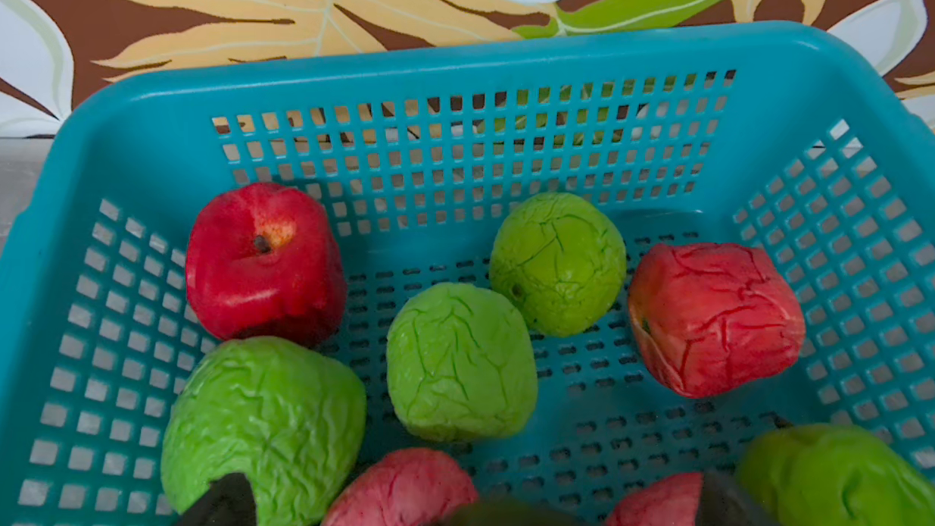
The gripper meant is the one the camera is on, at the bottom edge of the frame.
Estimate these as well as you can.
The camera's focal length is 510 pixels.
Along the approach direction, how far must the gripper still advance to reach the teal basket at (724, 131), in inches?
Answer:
8.0in
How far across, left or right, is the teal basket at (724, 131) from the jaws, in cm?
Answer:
13.5cm to the right
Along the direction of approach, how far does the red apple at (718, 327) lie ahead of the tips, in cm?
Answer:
10.3cm
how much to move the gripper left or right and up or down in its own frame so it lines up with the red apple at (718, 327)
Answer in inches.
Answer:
3.9in to the right and 1.7in down
